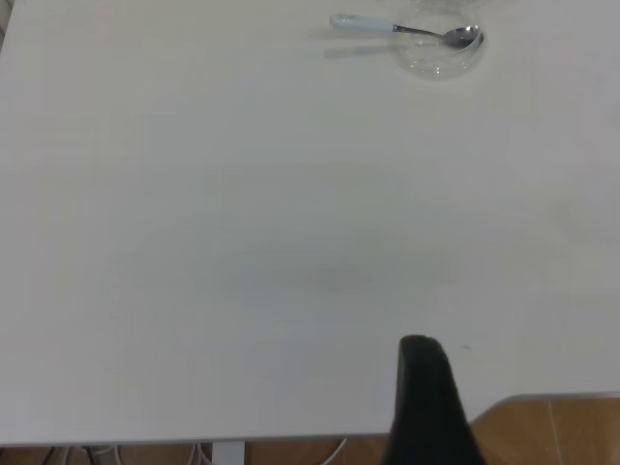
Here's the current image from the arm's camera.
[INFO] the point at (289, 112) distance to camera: 22.4 inches
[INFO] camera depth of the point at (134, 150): 22.0 inches
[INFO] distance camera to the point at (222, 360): 18.7 inches
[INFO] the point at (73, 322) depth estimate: 19.4 inches
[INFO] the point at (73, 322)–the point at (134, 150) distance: 6.3 inches
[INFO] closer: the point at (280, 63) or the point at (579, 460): The point at (280, 63)
